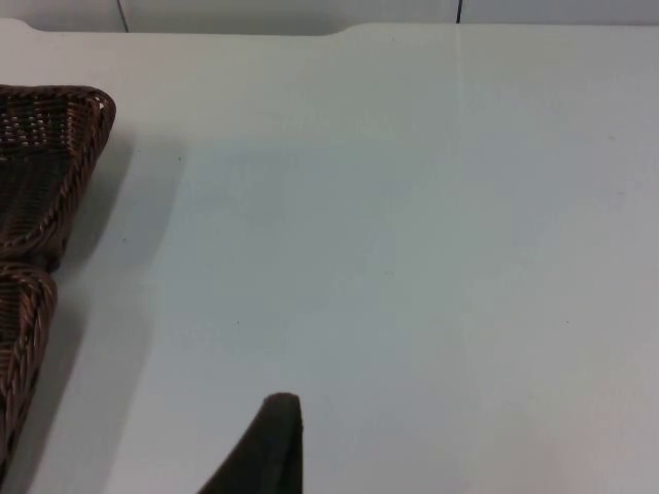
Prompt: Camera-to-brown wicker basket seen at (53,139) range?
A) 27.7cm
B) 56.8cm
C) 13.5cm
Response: B)

